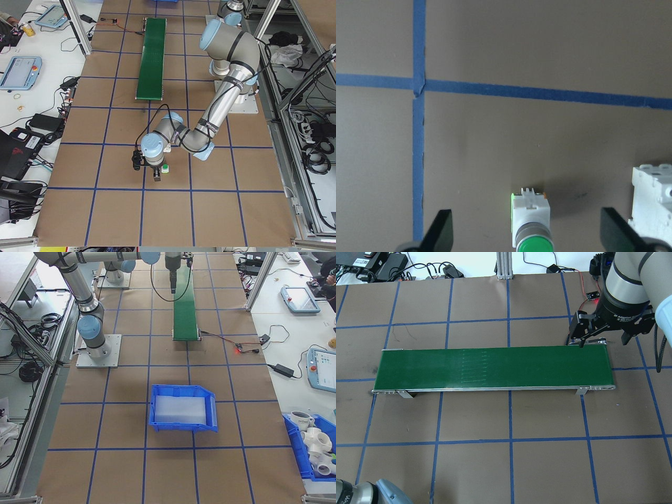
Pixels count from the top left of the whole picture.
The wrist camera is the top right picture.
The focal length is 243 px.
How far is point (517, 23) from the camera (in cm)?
19.6
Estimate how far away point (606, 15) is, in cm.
19.6
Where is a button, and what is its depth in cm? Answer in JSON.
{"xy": [531, 226], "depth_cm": 17.6}
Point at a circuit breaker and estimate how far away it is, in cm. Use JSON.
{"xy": [654, 205], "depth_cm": 19.1}
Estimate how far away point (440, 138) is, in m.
0.213
